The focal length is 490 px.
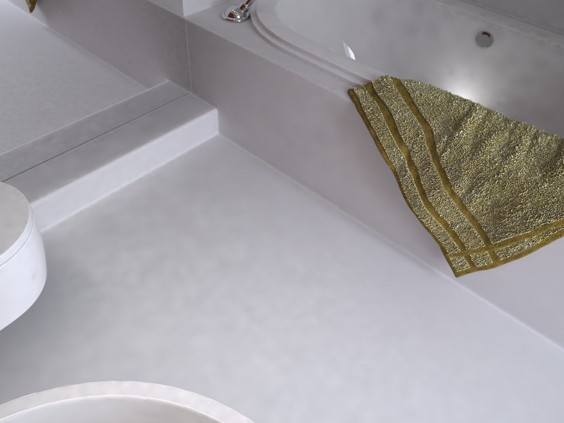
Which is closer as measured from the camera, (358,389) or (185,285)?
(358,389)

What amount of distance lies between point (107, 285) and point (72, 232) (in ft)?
0.90

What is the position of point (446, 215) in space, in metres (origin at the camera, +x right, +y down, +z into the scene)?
(0.48, 0.01, 1.44)

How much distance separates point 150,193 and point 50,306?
0.55 metres

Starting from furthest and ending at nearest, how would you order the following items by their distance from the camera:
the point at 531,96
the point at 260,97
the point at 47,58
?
the point at 531,96 → the point at 260,97 → the point at 47,58

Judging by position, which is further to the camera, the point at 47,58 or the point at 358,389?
the point at 47,58

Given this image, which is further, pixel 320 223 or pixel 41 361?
pixel 320 223

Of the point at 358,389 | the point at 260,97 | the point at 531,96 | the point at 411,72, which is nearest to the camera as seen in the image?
the point at 358,389

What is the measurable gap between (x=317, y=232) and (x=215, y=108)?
28.0 inches

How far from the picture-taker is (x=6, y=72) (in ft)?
4.83

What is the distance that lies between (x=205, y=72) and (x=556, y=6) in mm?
1422

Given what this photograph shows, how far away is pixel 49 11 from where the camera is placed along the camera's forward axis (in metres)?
1.48

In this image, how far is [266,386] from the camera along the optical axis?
133 cm

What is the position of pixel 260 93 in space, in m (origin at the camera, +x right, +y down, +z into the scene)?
(-0.08, -0.44, 1.80)

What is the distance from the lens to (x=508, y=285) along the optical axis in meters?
1.47

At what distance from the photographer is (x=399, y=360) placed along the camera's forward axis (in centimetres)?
140

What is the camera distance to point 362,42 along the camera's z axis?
2.33 m

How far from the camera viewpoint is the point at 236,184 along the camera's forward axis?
74.7 inches

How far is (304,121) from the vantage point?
5.63ft

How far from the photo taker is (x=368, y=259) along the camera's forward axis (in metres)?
1.66

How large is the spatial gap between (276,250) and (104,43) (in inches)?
36.3

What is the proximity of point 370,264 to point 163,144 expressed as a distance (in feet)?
3.01

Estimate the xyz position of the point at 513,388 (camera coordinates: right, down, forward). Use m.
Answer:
(0.64, 0.49, 1.36)
